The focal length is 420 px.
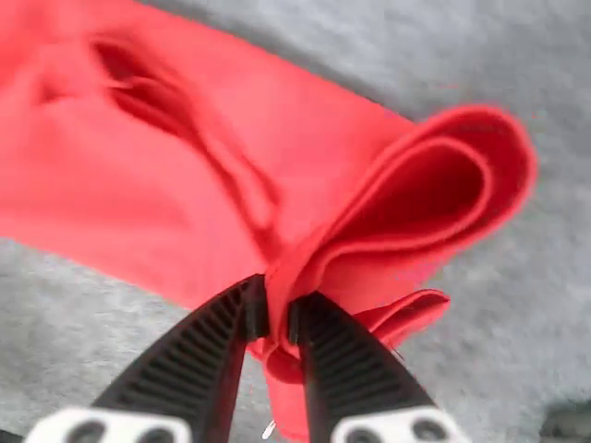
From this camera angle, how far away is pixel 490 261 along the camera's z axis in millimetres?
206

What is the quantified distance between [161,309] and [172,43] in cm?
13.4

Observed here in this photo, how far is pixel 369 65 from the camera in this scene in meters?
0.169

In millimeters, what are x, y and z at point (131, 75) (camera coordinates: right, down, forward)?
(-69, -59, 166)

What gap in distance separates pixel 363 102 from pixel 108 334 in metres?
0.184

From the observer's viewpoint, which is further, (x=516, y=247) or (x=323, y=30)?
(x=516, y=247)

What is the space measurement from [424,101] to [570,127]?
0.064 m

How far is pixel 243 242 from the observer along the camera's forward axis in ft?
0.622

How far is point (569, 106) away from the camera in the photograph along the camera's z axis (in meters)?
0.174

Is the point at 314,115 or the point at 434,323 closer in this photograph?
the point at 314,115

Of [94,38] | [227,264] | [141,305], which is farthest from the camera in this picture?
[141,305]

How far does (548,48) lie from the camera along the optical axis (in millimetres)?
165

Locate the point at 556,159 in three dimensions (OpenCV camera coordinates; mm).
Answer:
(110, -28, 183)

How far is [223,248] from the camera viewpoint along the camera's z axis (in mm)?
194

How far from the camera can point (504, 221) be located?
195 millimetres

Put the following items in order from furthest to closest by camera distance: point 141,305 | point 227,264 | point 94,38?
point 141,305 > point 227,264 > point 94,38

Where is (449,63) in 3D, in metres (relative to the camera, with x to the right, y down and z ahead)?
(0.058, -0.064, 0.168)

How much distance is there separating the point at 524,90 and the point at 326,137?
84mm

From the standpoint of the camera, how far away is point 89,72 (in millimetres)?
163

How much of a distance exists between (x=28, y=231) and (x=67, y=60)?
0.081 metres

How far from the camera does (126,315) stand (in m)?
0.226

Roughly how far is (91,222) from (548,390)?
0.264 m

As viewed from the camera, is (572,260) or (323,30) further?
(572,260)
